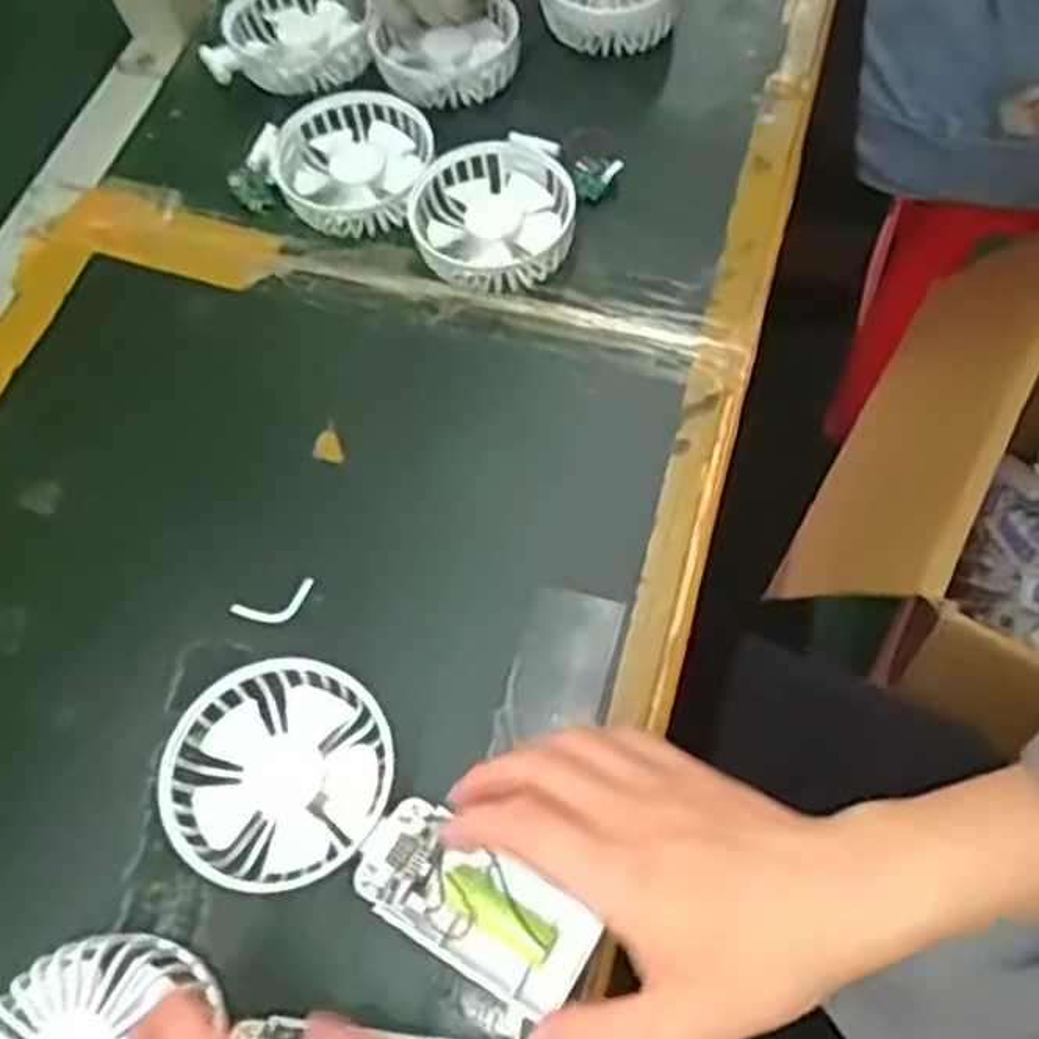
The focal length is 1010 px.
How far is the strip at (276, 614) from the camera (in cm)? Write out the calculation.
Edges: (228, 614), (314, 583)
Real span ≈ 4.3 cm
Apparent span = √((314 - 228)² + (614 - 583)²) = 91 px
Depth = focal length × real span / apparent span = 1010 × 4.3 / 91 = 47.7 cm
